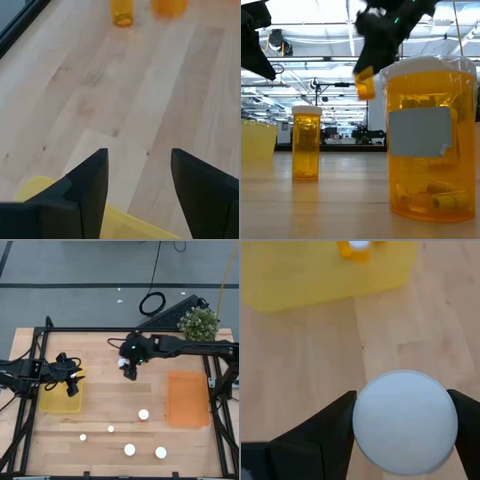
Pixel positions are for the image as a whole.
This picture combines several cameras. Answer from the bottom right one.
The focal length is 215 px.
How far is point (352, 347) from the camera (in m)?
0.300
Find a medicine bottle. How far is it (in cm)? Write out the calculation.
Position in the image: (405, 421)
Opposite edges: (353, 423), (457, 423)
Apparent size = 457 − 353 = 104 px
Actual size ≈ 4.3 cm
Depth = focal length × actual size ÷ apparent size = 215 × 4.3 ÷ 104 = 8.9 cm
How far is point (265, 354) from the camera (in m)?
0.307
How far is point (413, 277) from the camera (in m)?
0.329
